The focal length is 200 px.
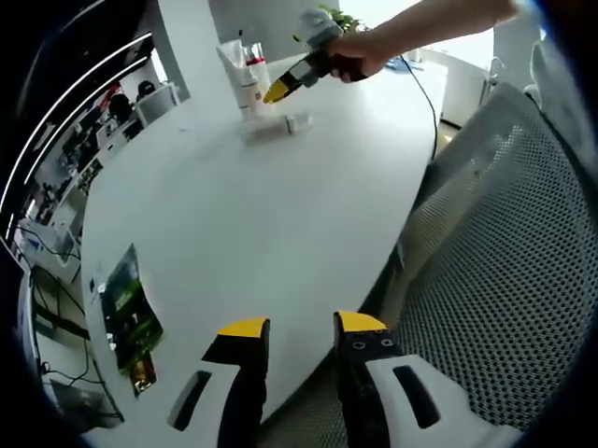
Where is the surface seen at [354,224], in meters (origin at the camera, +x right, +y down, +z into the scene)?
(0.049, 0.000, 0.185)

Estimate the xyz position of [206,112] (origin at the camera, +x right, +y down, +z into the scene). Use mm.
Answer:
(-305, -352, 498)

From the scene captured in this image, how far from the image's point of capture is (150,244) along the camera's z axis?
0.689 ft

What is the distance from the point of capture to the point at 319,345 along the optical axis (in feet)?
0.418

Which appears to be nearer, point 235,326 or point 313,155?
point 235,326

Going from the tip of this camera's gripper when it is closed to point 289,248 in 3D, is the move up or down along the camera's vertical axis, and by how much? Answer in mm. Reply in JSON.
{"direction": "up", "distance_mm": 28}

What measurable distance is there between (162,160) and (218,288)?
376 millimetres

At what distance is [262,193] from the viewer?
0.227m

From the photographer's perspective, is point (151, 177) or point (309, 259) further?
point (151, 177)

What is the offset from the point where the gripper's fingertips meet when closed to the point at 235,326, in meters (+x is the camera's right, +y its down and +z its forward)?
(-0.032, 0.003, -0.035)

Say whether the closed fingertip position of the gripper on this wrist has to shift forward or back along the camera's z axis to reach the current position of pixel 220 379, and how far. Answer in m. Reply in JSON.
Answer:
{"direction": "back", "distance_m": 0.073}

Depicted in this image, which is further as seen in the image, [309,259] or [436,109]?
[436,109]

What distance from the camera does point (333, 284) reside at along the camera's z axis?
15.5 cm

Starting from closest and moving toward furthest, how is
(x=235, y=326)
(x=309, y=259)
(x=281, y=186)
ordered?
1. (x=235, y=326)
2. (x=309, y=259)
3. (x=281, y=186)

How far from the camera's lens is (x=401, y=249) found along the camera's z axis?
0.579ft

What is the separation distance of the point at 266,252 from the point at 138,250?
0.201 m

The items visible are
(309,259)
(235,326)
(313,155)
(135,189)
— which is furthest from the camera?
(135,189)

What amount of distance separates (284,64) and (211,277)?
3.775 ft

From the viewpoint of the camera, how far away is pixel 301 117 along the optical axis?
28.9 cm

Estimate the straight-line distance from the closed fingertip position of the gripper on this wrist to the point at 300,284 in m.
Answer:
0.035

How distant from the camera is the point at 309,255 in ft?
0.568

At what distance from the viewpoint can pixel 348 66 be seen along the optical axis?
23.8 centimetres

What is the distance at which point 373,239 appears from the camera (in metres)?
0.173

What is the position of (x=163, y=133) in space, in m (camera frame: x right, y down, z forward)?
(-0.470, -0.308, 0.496)

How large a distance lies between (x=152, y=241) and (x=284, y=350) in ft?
0.724

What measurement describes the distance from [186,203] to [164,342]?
185 millimetres

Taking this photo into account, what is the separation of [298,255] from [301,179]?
0.099 metres
